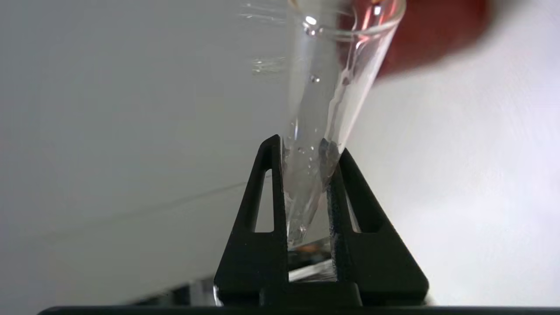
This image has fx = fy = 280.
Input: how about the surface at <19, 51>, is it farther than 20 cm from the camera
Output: yes
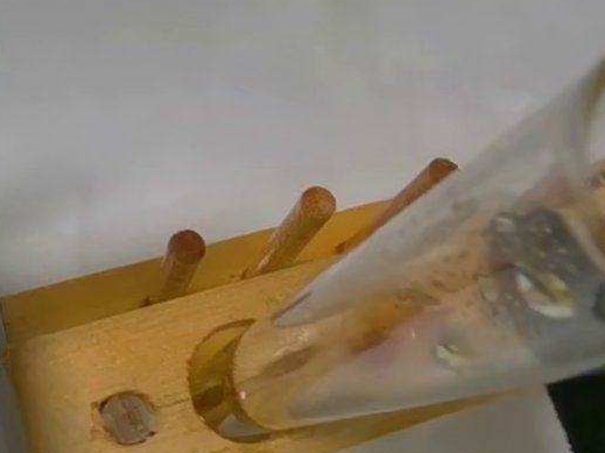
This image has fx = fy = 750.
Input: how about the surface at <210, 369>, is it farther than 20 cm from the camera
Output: no
